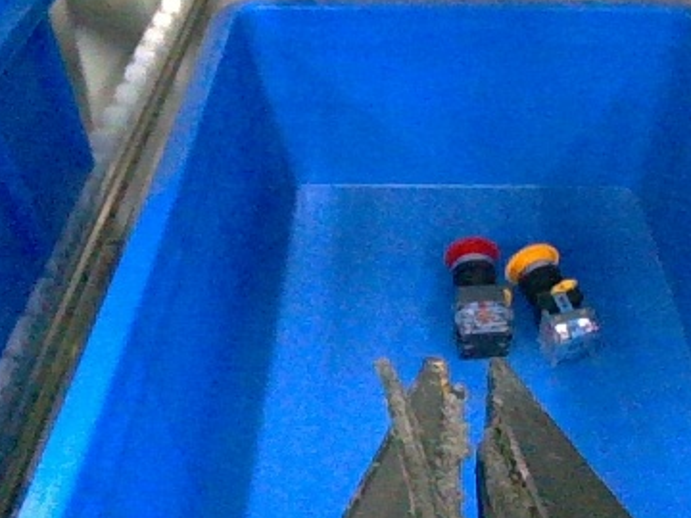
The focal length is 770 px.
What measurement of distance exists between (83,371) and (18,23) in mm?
308

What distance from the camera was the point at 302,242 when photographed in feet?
2.029

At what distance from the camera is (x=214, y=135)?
0.490m

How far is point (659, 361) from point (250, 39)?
0.378 metres

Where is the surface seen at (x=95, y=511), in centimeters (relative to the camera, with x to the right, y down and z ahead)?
(-9.6, 9.7, 30.8)

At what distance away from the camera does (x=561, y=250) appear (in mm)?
583

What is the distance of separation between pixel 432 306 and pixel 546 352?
0.298 feet

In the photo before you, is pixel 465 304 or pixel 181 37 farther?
pixel 181 37

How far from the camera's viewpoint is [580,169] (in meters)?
0.624

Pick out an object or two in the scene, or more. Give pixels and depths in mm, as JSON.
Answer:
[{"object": "red button", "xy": [471, 261], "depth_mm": 550}]

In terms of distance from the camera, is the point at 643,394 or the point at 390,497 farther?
the point at 643,394

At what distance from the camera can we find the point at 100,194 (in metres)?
0.648

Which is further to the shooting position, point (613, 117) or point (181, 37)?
point (181, 37)

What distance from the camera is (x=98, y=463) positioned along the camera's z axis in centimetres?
31.2

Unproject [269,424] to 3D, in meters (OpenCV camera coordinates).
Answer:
(-0.047, 0.105, 0.498)

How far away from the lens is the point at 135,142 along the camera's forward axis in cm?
69.4

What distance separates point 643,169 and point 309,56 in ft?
0.940

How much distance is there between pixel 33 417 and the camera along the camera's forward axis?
0.517 m
